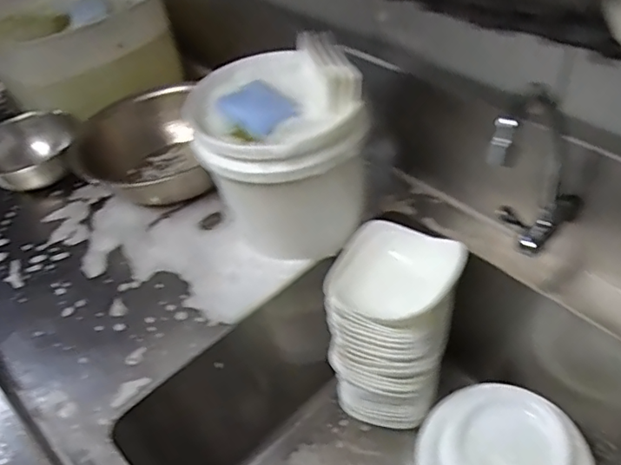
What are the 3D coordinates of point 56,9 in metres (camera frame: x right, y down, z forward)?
(-0.501, -0.441, 1.178)

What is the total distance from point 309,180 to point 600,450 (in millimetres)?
562

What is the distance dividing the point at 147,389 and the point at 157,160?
1.441 feet

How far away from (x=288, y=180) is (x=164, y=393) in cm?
29.6

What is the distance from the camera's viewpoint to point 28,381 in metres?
0.67

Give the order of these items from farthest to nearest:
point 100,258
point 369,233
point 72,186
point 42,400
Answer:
point 72,186 → point 100,258 → point 369,233 → point 42,400

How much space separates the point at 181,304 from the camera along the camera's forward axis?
28.52 inches

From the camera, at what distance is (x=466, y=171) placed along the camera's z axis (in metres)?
0.88

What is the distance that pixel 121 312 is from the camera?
0.74 metres

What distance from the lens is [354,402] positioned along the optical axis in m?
0.81

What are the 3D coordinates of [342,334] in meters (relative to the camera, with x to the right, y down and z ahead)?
(0.043, 0.135, 0.705)

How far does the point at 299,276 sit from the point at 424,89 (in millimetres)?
356

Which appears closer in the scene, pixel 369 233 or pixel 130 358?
pixel 130 358

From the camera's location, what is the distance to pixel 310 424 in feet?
2.88

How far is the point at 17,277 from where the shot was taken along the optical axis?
0.81m

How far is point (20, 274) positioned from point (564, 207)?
2.417 ft

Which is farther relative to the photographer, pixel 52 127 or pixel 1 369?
pixel 52 127

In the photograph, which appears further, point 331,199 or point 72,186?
point 72,186

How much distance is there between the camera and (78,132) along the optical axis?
0.94 meters

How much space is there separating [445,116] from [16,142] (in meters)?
0.71

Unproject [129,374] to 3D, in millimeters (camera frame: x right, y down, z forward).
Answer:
(-212, 169, 659)

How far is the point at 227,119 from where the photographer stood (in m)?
0.75

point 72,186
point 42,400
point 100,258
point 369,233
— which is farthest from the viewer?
point 72,186
